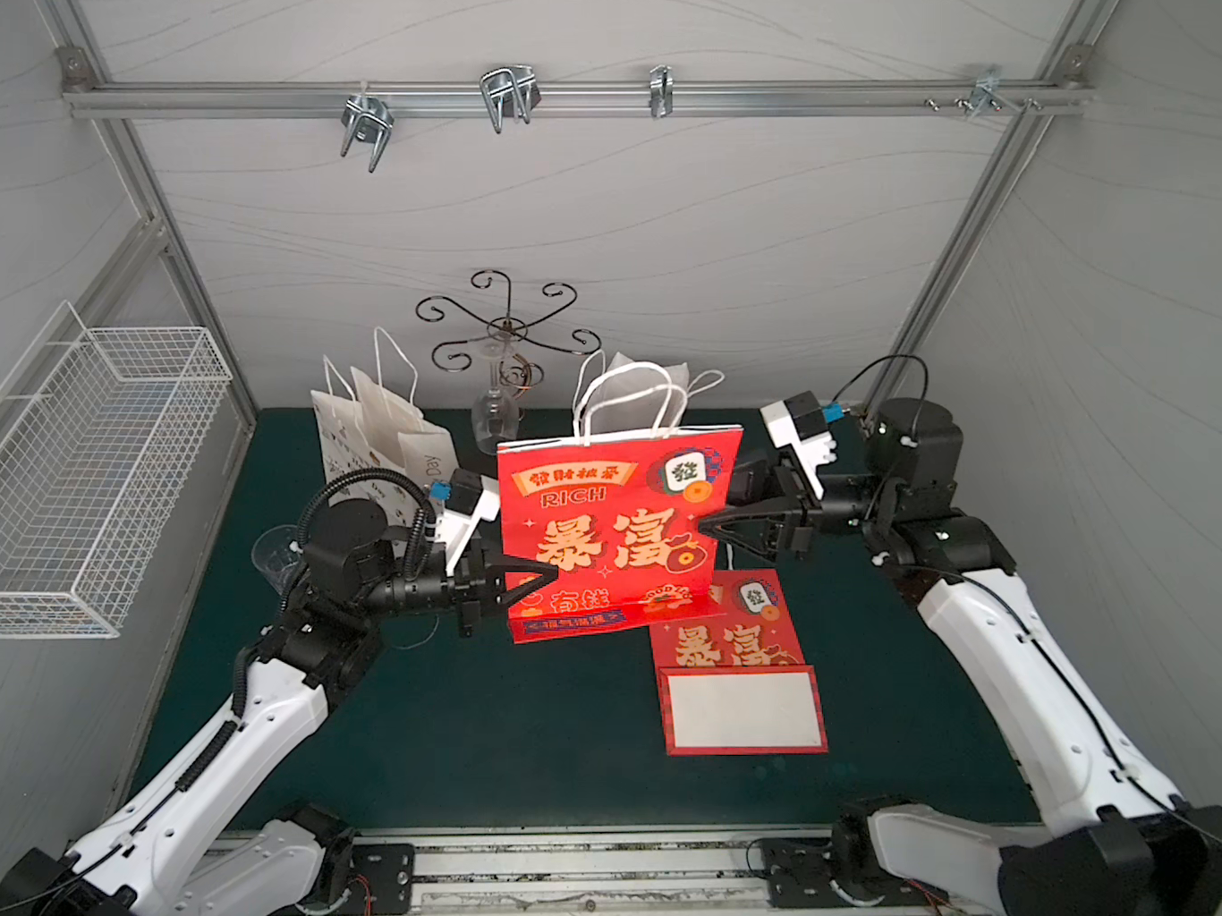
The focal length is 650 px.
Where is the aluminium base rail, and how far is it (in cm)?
(745, 877), 76.1 cm
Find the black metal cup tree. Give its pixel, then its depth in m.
(507, 335), 0.889 m
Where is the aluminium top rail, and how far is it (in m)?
(80, 98), 0.783 m
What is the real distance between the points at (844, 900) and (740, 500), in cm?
47.8
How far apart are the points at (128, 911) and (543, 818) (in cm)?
51.6
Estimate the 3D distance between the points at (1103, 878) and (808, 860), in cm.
43.3
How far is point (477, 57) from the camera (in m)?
0.79
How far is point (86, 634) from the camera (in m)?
0.60
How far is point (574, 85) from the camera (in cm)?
81.9
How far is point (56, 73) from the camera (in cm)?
77.4
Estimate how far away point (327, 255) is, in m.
1.00
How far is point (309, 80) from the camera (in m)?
0.82
